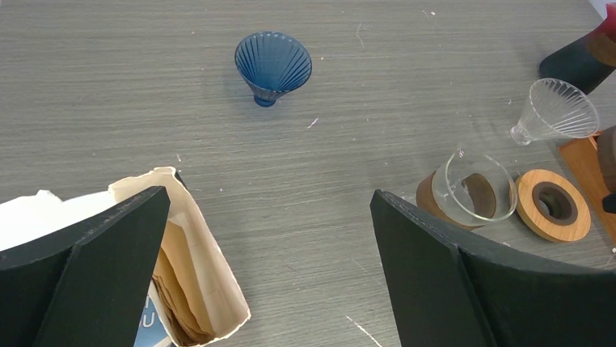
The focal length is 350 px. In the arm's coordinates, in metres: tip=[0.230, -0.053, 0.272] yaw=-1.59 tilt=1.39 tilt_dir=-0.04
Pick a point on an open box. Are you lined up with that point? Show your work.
Open box: pixel (209, 270)
Spot straight below the gripper: (235, 290)
Offset right in the image: about -0.026 m
Offset up in the image: about -0.004 m
Image right, in the arm's axes = (cos(yaw), sin(yaw)) = (cos(-1.59), sin(-1.59)) = (-0.019, -1.000)
Image up, in the arm's axes = (-sin(yaw), cos(yaw)) = (1.000, -0.019)
Move = offset right * image right + offset up * image up = -0.026 * (-0.019, -1.000) + (-0.004) * (1.000, -0.019) = (-0.004, 0.026) m
New position = tip + move = (0.230, -0.053) + (-0.004, 0.026) = (0.226, -0.027) m
Length of the move = sqrt((-0.004)^2 + 0.026^2) = 0.026 m
Lined up (within 0.02 m)? 0.026 >= 0.02, so no
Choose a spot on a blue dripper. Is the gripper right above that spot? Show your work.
Blue dripper: pixel (273, 66)
Spot straight below the gripper: (235, 290)
Offset right in the image: about 0.032 m
Offset up in the image: about 0.272 m
Image right, in the arm's axes = (cos(yaw), sin(yaw)) = (cos(-1.59), sin(-1.59)) = (-0.019, -1.000)
Image up, in the arm's axes = (-sin(yaw), cos(yaw)) = (1.000, -0.019)
Move = offset right * image right + offset up * image up = 0.032 * (-0.019, -1.000) + 0.272 * (1.000, -0.019) = (0.271, -0.037) m
New position = tip + move = (0.230, -0.053) + (0.271, -0.037) = (0.501, -0.090) m
Length of the move = sqrt(0.271^2 + (-0.037)^2) = 0.274 m
Lined up (within 0.02 m)? 0.274 >= 0.02, so no
